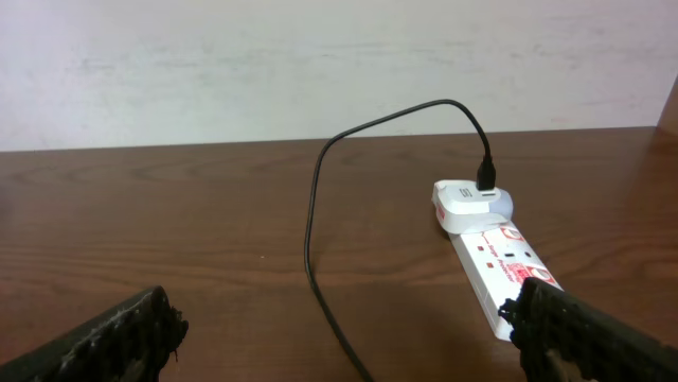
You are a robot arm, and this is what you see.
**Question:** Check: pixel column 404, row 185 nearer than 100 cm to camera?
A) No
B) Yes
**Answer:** B)

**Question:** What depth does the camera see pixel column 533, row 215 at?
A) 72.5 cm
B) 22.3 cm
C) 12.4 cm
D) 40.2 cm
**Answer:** D)

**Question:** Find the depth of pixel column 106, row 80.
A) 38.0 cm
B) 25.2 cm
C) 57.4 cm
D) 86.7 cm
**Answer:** C)

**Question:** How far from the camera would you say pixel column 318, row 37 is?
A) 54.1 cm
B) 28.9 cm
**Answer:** A)

